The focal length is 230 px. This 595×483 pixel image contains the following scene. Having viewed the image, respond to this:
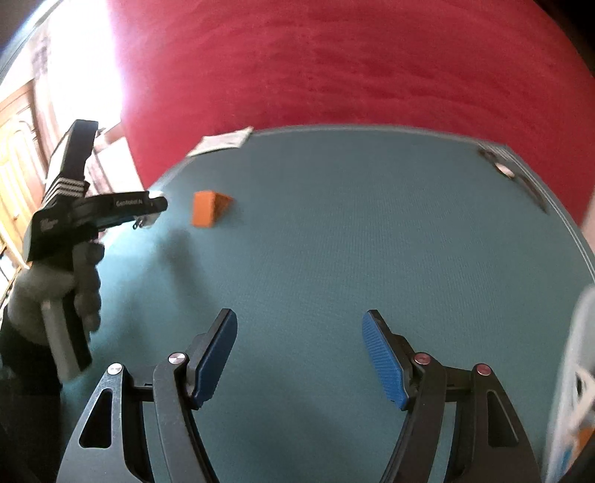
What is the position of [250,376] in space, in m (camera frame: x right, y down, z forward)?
(-0.030, 0.077, 0.128)

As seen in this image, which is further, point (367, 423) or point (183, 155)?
point (183, 155)

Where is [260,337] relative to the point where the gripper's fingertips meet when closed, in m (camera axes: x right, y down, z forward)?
(-0.027, 0.020, 0.018)

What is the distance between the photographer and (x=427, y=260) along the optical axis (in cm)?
16.8

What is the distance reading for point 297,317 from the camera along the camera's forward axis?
15.4 centimetres

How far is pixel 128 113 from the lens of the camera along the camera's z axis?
536 mm

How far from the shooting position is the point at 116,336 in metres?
0.157

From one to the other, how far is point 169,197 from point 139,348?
0.855 ft

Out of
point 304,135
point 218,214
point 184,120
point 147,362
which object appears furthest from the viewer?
point 184,120

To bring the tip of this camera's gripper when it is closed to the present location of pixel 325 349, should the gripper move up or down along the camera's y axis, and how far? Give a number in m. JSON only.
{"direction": "down", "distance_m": 0.023}

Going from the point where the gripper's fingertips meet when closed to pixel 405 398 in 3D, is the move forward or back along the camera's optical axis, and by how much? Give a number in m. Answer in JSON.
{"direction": "back", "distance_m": 0.072}

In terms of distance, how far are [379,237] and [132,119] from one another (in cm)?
87.2

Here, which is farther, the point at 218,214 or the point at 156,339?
the point at 218,214

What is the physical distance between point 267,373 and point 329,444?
2.32 inches

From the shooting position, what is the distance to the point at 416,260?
171mm

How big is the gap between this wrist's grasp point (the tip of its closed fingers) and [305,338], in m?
0.023

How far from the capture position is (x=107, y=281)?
212 millimetres

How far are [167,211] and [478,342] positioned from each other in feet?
1.256

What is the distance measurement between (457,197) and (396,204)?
8.4 cm

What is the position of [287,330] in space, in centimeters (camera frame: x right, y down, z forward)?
(-0.8, 5.2, 14.8)

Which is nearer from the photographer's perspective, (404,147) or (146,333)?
(146,333)

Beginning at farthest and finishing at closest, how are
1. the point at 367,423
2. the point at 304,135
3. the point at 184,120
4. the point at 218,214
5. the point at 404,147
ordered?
1. the point at 184,120
2. the point at 304,135
3. the point at 404,147
4. the point at 218,214
5. the point at 367,423

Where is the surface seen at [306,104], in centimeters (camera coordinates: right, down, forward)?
(1.8, -33.3, 43.9)

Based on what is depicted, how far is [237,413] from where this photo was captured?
111 mm

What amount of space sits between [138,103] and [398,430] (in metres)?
0.934

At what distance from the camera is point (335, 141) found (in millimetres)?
367

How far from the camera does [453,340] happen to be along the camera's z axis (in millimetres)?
120
